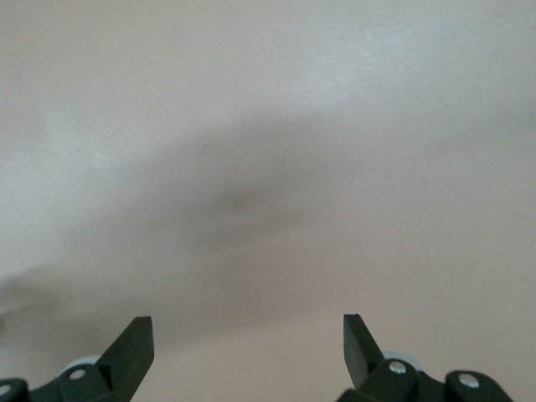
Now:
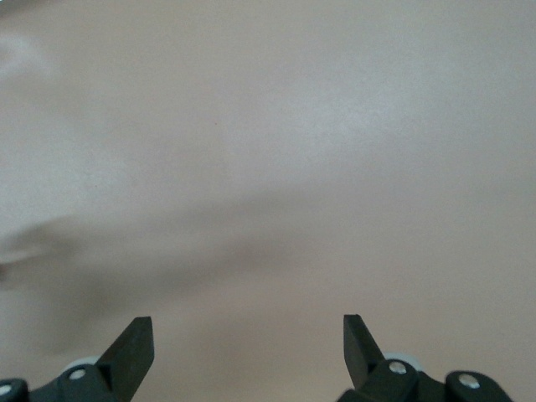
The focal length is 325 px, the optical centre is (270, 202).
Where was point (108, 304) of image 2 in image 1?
hidden
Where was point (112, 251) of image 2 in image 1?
[102, 300]
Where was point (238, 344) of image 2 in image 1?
[257, 386]
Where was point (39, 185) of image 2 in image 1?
[2, 234]
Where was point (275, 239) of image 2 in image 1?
[290, 278]
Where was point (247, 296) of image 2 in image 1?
[262, 339]
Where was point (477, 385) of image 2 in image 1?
on the gripper
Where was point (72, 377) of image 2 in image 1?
on the gripper
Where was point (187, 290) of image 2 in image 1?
[193, 335]
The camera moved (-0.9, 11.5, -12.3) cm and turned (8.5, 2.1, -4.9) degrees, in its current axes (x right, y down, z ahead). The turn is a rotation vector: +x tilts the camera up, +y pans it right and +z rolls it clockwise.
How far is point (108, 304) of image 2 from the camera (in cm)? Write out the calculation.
Match in image 1: hidden, so can't triangulate
Depth by eye ≈ 61.6 cm
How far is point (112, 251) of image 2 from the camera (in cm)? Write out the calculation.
Match in image 1: (102, 300)
Lens distortion: small
Corrected for the turn = (102, 300) rotated by (-8.5, -2.1, 4.9) degrees = (66, 341)
Shift in y = 341 - 251 = 90 px
Pixels from centre = 341 - 202 = 139 px
Depth = (focal length · move down - pixels from centre · move ahead) / shift = (325 · 11.5 - 139 · (-12.3)) / 90 = (3737.5 - (-1709.7)) / 90 = 5447.2 / 90 = 60.5 cm
